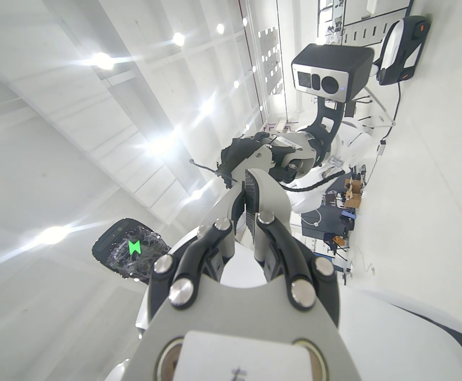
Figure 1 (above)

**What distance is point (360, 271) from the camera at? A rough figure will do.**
3.5 m

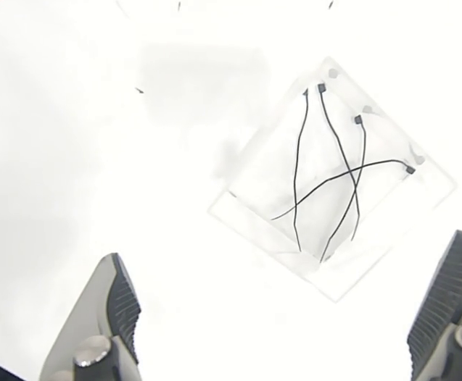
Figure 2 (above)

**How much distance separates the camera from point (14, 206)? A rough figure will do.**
0.2 m

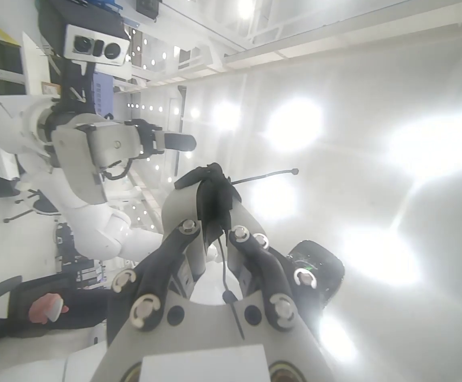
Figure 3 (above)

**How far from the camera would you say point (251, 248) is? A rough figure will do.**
0.1 m

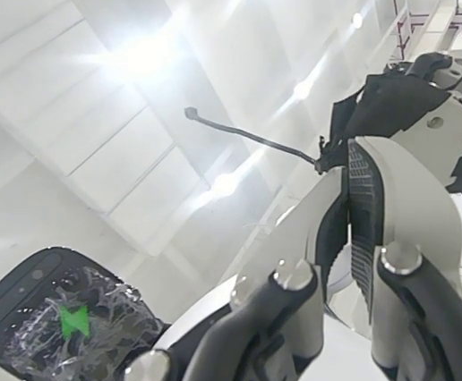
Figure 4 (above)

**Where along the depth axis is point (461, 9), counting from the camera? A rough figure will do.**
6.0 m

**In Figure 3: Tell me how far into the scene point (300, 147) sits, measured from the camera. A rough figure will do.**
4.2 m

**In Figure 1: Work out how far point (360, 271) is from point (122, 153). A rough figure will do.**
6.2 m

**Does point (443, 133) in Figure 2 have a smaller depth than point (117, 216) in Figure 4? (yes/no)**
Yes

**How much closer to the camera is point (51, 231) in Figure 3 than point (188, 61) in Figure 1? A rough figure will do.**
1.4 m

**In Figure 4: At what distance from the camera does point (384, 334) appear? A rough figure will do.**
0.1 m

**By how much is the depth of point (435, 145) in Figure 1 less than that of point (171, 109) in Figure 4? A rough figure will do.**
2.6 m

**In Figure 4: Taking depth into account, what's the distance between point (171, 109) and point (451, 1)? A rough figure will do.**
5.5 m

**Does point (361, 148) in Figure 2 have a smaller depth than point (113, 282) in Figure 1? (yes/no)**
Yes

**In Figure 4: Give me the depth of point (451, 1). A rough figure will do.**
6.1 m

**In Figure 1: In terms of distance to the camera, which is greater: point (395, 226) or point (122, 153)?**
Point (122, 153)

